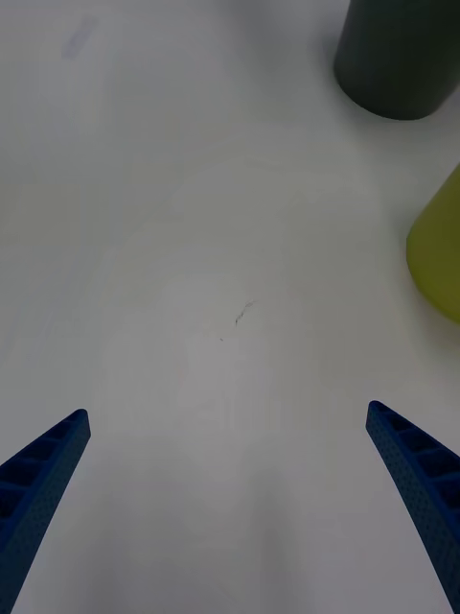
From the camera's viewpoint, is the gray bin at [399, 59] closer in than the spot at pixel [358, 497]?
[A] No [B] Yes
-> A
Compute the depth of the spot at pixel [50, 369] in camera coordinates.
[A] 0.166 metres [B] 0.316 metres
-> B
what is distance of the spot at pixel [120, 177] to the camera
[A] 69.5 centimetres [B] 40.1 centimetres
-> B
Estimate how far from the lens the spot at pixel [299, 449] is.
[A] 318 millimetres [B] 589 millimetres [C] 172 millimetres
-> A
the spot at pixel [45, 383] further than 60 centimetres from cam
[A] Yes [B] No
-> B
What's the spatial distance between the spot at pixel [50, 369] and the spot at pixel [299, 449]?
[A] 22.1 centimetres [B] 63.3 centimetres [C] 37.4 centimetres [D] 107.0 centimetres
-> A
